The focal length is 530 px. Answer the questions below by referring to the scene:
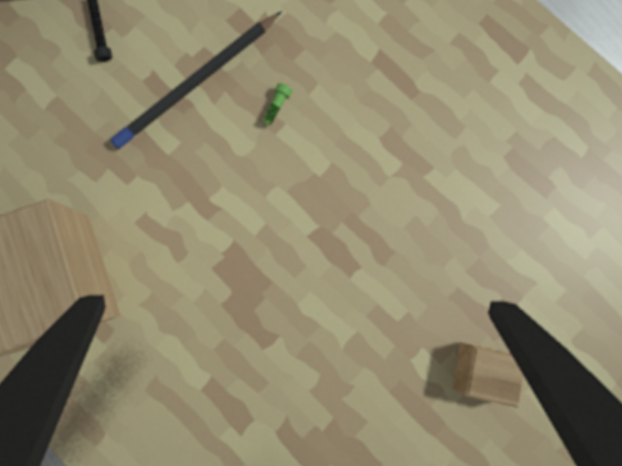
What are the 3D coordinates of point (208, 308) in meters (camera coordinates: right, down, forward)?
(-0.054, 0.039, 0.275)

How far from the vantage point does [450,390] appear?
28.2 centimetres

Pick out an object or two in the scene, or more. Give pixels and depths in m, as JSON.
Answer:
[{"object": "block", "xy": [488, 375], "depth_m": 0.264}, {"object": "cube", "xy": [16, 277], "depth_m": 0.215}, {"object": "pencil", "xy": [192, 82], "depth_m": 0.280}, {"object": "bolt", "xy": [276, 102], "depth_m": 0.283}]

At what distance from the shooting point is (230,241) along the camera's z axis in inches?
11.03

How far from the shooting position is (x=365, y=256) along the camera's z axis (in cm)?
28.6

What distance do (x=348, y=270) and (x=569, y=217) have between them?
122 millimetres

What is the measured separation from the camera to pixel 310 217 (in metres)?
0.28

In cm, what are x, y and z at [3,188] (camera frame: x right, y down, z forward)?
(-16.5, -2.4, 27.2)

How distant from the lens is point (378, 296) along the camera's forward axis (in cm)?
28.4

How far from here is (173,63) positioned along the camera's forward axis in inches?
11.32

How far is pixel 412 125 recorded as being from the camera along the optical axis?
29.6cm

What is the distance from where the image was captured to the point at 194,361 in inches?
10.71
